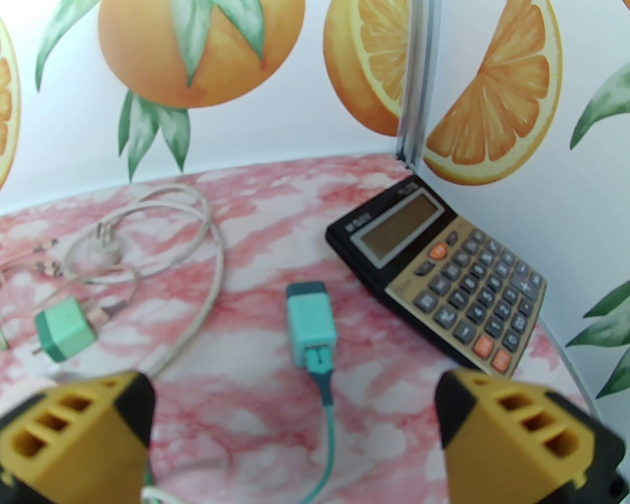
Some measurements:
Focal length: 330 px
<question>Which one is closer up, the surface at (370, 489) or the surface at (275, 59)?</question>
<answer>surface at (370, 489)</answer>
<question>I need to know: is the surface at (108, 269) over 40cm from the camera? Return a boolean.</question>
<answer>false</answer>
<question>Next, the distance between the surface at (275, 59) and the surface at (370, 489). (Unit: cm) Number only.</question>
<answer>45.0</answer>
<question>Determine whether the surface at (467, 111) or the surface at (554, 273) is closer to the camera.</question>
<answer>surface at (554, 273)</answer>
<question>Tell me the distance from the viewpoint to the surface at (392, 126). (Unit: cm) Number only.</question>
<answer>48.2</answer>
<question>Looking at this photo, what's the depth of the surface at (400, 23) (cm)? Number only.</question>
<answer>37.3</answer>
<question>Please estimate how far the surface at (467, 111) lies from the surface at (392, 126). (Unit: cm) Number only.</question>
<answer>14.0</answer>
